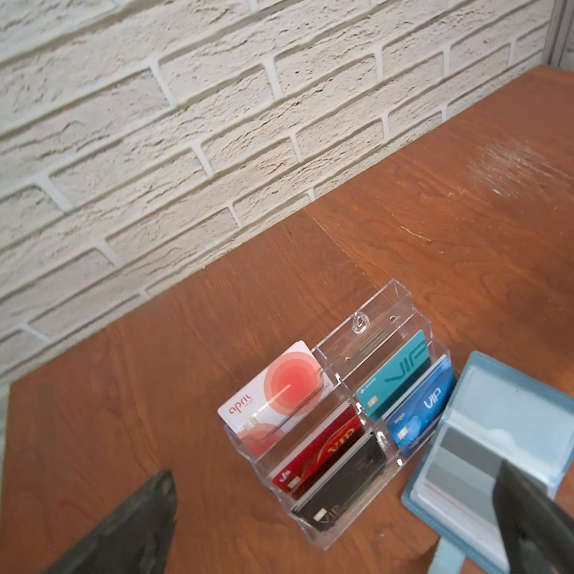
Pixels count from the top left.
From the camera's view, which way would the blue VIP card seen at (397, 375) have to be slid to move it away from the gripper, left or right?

Right

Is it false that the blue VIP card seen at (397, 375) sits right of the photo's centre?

No

